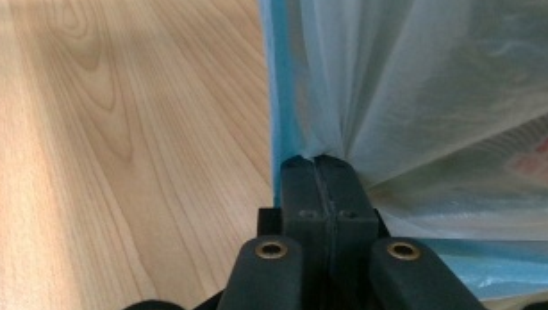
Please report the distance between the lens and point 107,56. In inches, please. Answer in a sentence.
The range from the camera to point 107,56 is 9.8 inches.
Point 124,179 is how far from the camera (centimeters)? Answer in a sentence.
In this image, the depth of point 124,179 is roughly 18.7 centimeters.
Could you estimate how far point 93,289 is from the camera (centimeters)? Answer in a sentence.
From the viewpoint of this photo, point 93,289 is 15.2 centimeters away.
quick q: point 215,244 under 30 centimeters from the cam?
Yes.
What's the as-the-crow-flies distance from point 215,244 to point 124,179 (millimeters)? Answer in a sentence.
The segment joining point 215,244 and point 124,179 has a length of 57 millimeters.
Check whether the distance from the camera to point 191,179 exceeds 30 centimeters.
No.
